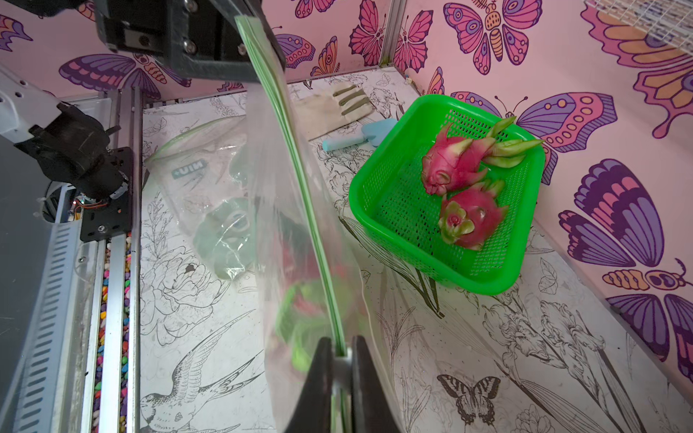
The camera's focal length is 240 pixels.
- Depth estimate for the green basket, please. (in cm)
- About 37 centimetres
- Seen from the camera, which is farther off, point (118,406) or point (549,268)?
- Point (549,268)
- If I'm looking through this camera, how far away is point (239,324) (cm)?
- About 37 centimetres
